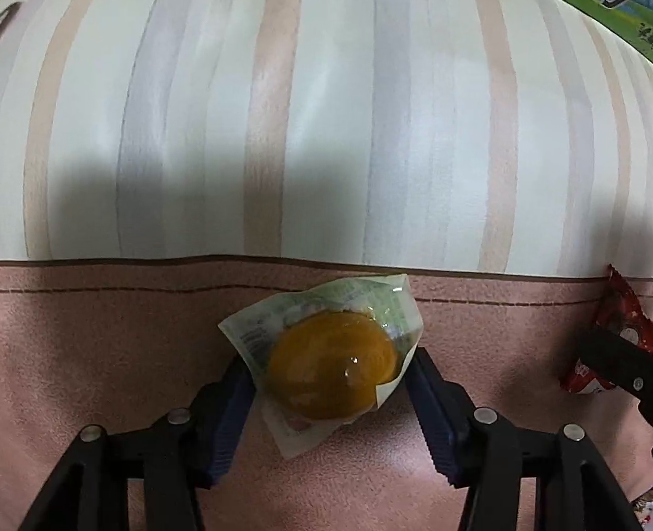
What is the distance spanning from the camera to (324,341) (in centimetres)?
9.1

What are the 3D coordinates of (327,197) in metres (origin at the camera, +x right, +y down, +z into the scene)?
(0.000, -0.023, 0.105)

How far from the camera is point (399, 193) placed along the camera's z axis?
4.18 inches

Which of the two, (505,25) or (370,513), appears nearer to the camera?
(505,25)

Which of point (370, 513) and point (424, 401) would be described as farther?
point (370, 513)

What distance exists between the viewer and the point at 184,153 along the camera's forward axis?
0.098 metres

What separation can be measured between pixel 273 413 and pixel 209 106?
0.112 meters

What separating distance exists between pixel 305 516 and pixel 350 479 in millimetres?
34

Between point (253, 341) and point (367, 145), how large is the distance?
7.5 cm

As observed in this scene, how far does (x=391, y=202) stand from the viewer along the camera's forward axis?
10.7 centimetres

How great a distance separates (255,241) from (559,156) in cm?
12.9

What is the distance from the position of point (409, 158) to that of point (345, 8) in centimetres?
6.4

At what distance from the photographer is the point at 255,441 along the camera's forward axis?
116 millimetres

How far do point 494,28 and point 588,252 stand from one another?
0.112 metres

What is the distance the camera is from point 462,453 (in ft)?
0.204

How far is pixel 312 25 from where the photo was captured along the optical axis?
0.092 m

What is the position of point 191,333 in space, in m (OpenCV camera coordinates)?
(-0.050, 0.025, 0.109)

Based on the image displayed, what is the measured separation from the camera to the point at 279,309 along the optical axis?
0.338 ft

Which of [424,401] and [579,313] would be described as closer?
[424,401]

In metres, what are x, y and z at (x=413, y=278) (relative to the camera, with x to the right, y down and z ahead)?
(0.031, 0.005, 0.112)

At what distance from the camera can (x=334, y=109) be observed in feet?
0.323
